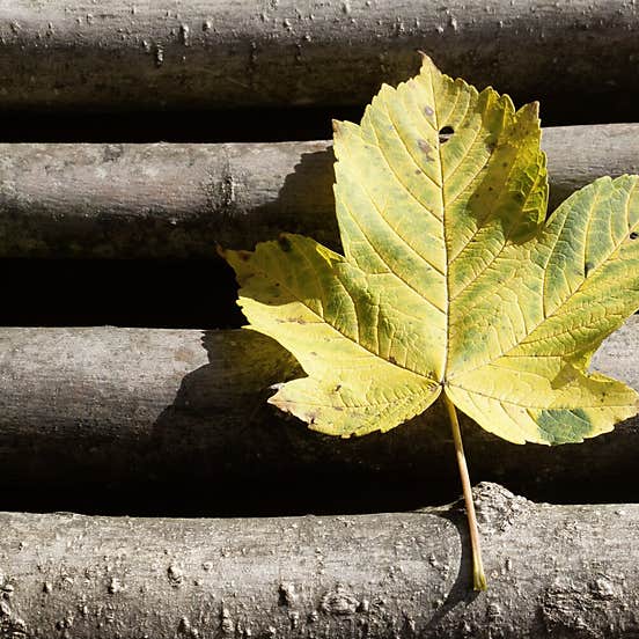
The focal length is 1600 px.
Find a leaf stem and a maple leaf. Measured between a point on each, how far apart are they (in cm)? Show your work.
Leaf stem: pixel (468, 499), depth ≈ 37.8 cm
Maple leaf: pixel (463, 274), depth ≈ 38.1 cm
Gap across the image ≈ 5.3 cm
Depth gap = 38.1 - 37.8 = 0.3 cm
Total distance = √(gap across the image² + depth gap²) = √(5.3² + 0.3²) = 5.3 cm
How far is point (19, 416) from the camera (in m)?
0.401
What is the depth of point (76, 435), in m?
0.404
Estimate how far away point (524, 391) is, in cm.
37.6
